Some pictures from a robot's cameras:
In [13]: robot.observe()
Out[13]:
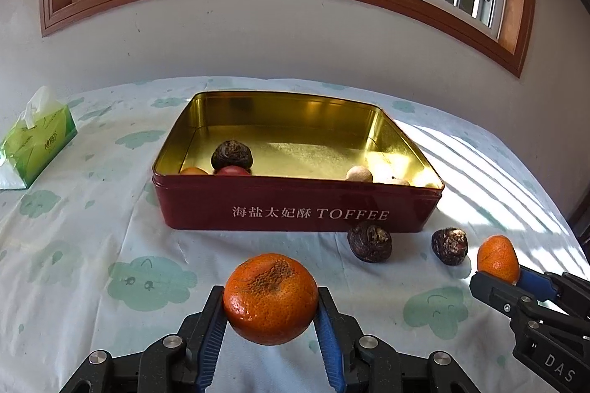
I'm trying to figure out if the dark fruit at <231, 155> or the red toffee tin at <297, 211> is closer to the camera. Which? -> red toffee tin
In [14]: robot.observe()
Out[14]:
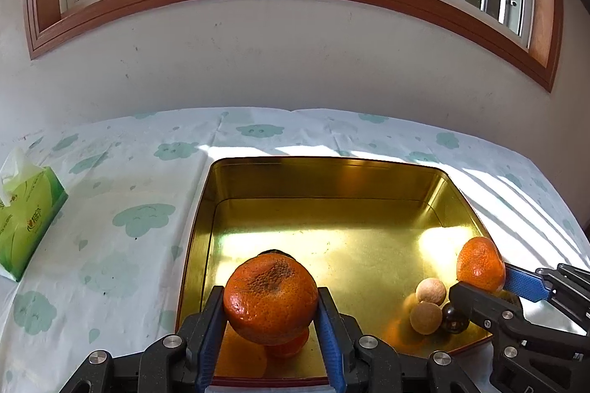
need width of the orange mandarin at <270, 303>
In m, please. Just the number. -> 0.038
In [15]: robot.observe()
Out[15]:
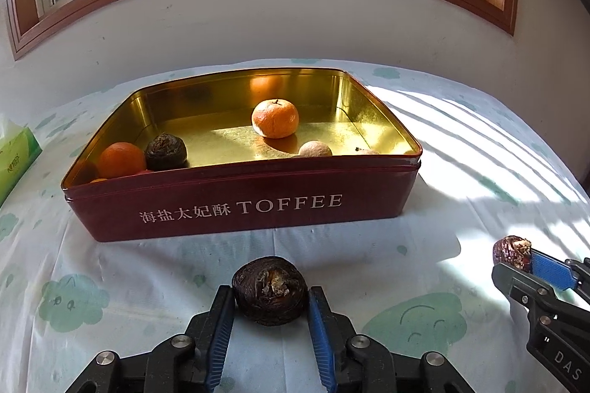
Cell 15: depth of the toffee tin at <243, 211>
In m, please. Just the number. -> 0.146
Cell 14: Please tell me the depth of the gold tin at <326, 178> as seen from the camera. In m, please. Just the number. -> 0.236
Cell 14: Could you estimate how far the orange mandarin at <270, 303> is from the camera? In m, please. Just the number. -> 0.097
